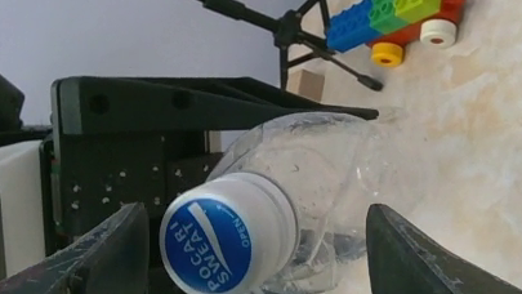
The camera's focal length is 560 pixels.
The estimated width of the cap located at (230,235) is 3.8 cm.
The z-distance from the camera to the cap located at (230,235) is 14.1 cm.
